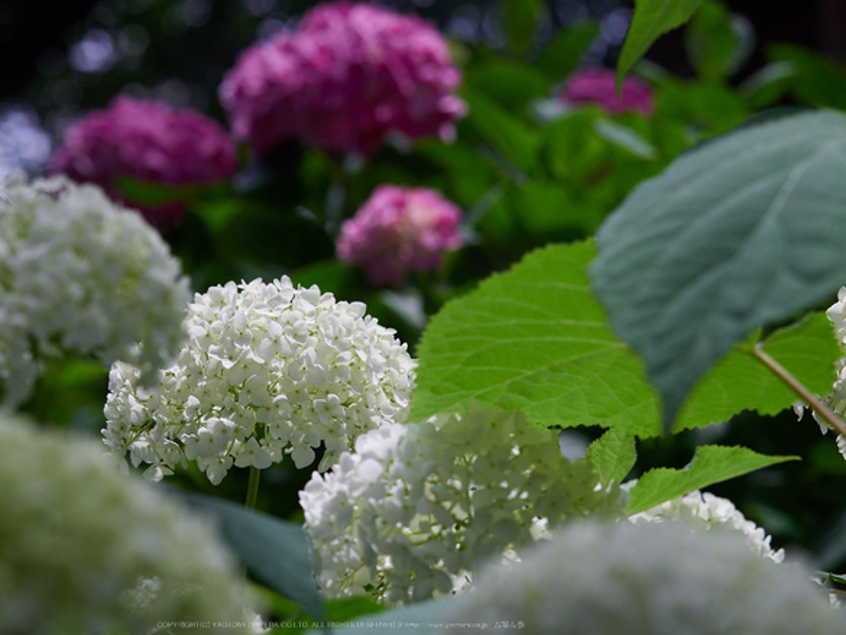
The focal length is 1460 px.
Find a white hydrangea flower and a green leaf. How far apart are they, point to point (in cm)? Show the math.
White hydrangea flower: pixel (23, 288), depth ≈ 65.8 cm
Green leaf: pixel (535, 352), depth ≈ 82.9 cm
Offset in the image plane ≈ 25.6 cm
Depth offset = 82.9 - 65.8 = 17.1 cm
Straight-line distance = √(offset in the image plane² + depth offset²) = √(25.6² + 17.1²) = 30.8 cm
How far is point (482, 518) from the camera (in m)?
0.753
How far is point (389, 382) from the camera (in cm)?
88.7
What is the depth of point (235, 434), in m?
0.868
